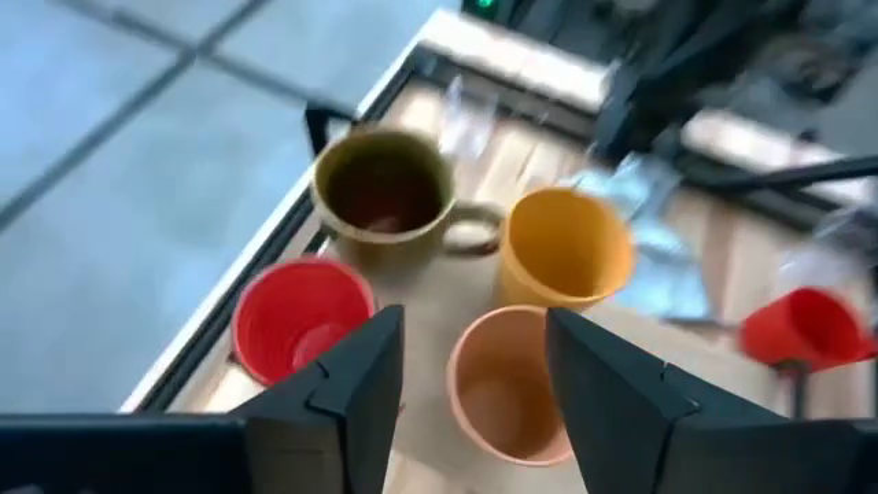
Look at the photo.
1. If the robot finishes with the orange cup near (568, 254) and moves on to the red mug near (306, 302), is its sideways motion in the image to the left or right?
left
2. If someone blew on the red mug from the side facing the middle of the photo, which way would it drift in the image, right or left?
left
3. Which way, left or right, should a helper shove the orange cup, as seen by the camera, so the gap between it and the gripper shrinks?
left
